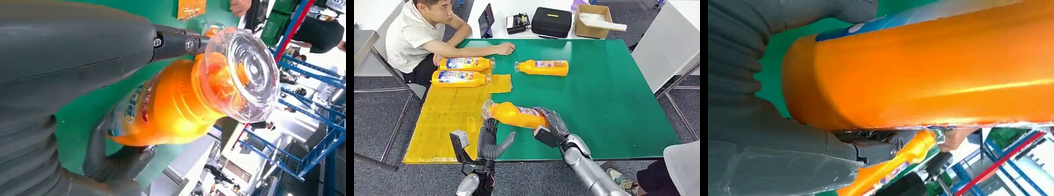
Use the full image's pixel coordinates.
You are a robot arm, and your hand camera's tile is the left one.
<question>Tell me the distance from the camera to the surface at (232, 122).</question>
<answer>Roughly 89.2 cm.</answer>
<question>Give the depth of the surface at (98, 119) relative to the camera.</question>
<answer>It's roughly 37.8 cm from the lens.</answer>
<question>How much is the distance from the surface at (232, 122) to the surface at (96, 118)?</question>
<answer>69.8 cm or so.</answer>
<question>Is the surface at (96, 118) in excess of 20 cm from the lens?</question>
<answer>yes</answer>
